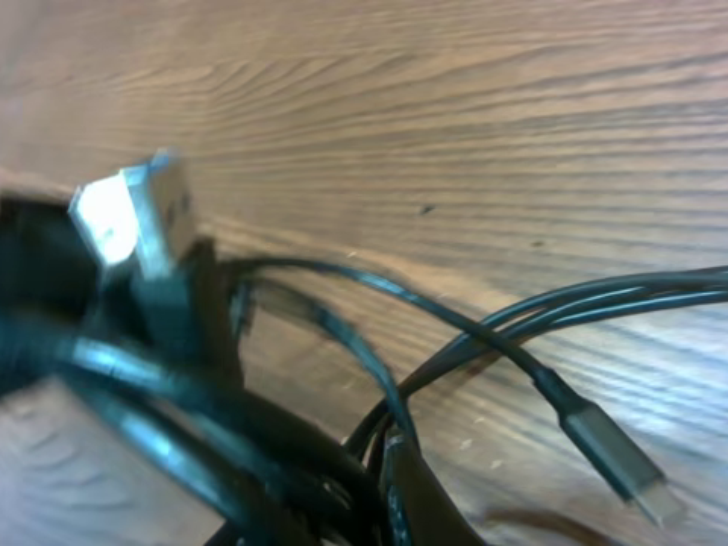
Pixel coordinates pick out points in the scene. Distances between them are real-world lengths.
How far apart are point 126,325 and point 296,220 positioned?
0.19m

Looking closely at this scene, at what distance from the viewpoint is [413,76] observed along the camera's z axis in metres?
0.27

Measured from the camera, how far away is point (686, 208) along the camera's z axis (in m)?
0.18

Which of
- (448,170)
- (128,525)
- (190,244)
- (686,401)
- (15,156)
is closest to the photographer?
(190,244)

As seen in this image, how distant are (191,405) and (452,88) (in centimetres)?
22.4

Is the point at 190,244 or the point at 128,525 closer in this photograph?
the point at 190,244

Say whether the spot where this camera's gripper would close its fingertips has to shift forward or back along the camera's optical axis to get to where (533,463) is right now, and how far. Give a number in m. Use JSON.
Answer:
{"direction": "forward", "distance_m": 0.078}

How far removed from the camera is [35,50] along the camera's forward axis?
0.64m

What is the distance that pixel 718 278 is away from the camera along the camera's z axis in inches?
6.44

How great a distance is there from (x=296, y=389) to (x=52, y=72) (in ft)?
1.86

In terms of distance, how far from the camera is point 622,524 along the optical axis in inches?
6.06

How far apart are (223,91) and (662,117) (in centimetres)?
29.0

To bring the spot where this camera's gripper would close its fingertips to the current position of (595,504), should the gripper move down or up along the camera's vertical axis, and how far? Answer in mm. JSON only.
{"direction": "down", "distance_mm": 41}

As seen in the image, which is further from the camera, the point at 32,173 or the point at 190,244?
the point at 32,173

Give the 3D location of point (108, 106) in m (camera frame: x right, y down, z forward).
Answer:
(-0.242, -0.158, 0.459)

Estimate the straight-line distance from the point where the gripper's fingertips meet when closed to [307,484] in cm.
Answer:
2.5

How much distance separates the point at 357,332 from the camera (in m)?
0.23

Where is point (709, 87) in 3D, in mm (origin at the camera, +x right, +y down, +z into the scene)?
(133, -72, 189)

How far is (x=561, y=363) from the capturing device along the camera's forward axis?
0.590 feet

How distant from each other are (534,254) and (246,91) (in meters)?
0.25

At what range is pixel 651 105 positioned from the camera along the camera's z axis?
7.77 inches

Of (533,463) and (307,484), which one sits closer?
(307,484)

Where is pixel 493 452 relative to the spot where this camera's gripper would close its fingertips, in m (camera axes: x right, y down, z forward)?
(0.049, 0.031, 0.085)

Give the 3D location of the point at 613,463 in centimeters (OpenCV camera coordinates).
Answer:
(7.8, 5.9, 15.3)

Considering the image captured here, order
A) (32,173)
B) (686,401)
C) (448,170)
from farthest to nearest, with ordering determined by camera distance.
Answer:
1. (32,173)
2. (448,170)
3. (686,401)

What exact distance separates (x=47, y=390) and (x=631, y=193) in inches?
13.49

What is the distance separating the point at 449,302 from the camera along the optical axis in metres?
0.21
